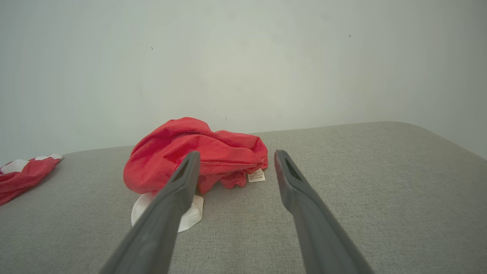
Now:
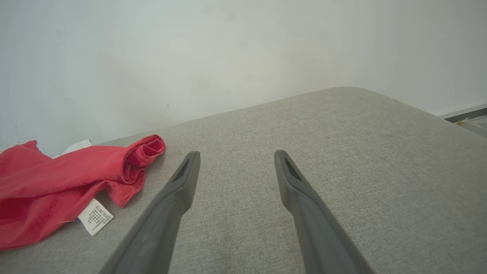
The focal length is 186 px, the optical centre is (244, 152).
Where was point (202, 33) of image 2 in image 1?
[269, 60]
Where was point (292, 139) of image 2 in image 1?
[348, 164]
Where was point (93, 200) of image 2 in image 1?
hidden
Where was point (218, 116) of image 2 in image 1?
[275, 134]
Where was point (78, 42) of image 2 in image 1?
[167, 57]
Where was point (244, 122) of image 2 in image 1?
[301, 143]
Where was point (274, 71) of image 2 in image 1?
[328, 99]
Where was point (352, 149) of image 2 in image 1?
[406, 182]
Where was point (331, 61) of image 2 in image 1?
[386, 96]
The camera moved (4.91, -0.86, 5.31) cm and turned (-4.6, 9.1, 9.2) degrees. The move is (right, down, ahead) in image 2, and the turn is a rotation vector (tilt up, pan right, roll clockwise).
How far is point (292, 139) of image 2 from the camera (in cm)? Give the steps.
Same point in image 1: (348, 164)
Lens distortion: small
Without the rotation = (348, 164) rotated by (4.6, -9.1, -9.2) degrees = (312, 135)
Disparity in x = 312 - 292 = 20 px
Pixels from centre = 312 - 244 = 68 px
Depth = (focal length × move right - pixels from centre × move ahead) / disparity = (186 × 4.91 - 68 × 5.31) / 20 = (913.26 - 361.08) / 20 = 552.18 / 20 = 27.6 cm
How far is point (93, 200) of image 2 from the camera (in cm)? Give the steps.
Same point in image 1: hidden, so can't triangulate
Depth ≈ 20.1 cm
